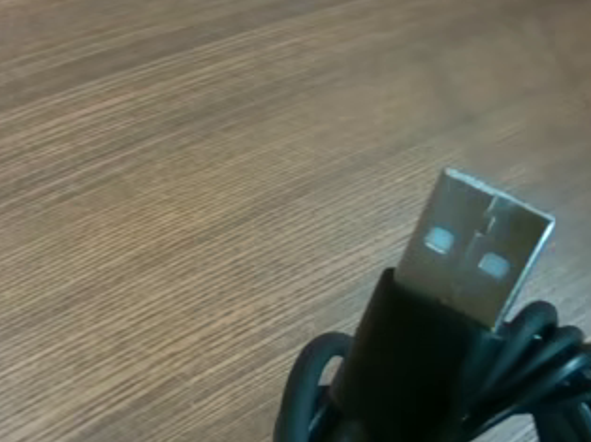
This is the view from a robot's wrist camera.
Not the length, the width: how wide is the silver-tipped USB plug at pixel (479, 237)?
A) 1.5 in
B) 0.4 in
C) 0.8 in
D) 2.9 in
C

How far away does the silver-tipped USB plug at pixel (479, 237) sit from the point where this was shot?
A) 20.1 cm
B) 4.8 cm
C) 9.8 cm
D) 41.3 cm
C

